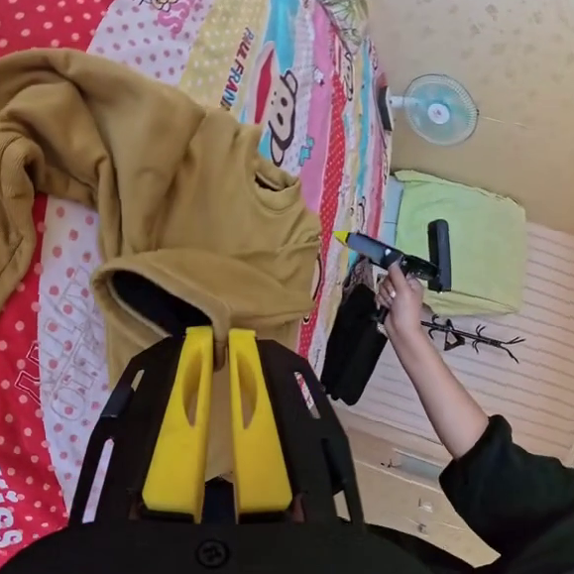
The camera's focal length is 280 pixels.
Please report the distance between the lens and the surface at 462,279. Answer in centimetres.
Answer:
Roughly 200.4 centimetres from the viewpoint.
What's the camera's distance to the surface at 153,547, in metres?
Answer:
The depth is 0.034 metres.
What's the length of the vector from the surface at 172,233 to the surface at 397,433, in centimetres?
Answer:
Straight line: 278.1 centimetres.
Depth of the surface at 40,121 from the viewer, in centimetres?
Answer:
That's 11.1 centimetres.
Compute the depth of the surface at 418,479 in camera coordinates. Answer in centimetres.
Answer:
It's about 166.4 centimetres away.
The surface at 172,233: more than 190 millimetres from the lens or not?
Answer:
yes
